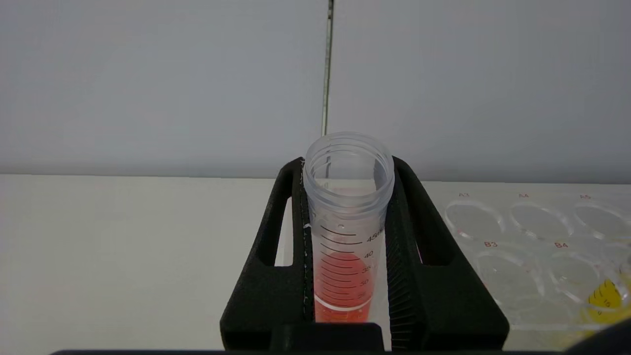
Prompt: camera to the open test tube at column 345, row 236 distance pls
Response: Roughly 0.117 metres

Prompt: Point column 32, row 305 is how far from the camera?
Response: Roughly 0.198 metres

Prompt: For this image, determine the depth of point column 501, row 154.
Response: Roughly 0.305 metres

Prompt: I want to know how far point column 521, row 142 is from the open test tube at column 345, row 236.
Response: Roughly 0.263 metres

Prompt: Camera distance of point column 423, row 121?
Response: Roughly 0.282 metres

Prompt: Camera distance of point column 82, row 51?
Response: Roughly 0.235 metres

